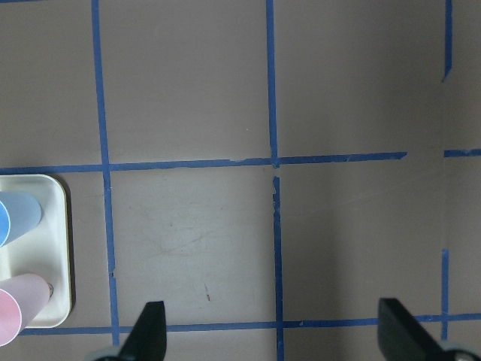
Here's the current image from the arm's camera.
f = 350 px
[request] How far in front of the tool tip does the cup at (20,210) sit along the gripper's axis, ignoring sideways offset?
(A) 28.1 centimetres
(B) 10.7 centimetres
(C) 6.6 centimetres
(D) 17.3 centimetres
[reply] (A) 28.1 centimetres
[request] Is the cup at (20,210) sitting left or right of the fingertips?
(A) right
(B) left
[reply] (B) left
